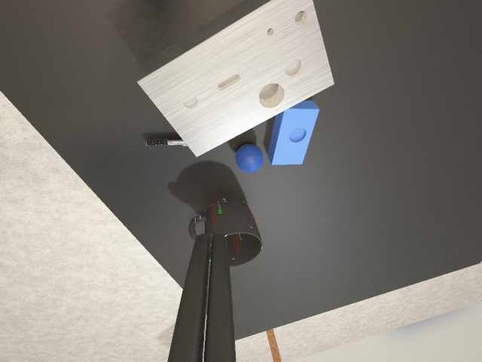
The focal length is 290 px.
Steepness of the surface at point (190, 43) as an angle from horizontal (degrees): 90
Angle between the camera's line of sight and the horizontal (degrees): 47
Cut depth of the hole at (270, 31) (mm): 10
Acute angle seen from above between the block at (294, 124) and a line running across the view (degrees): 83
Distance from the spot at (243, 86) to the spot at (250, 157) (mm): 106
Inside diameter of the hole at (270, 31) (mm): 6
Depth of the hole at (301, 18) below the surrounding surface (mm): 12
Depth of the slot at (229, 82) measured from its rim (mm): 8
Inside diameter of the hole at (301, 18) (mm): 12
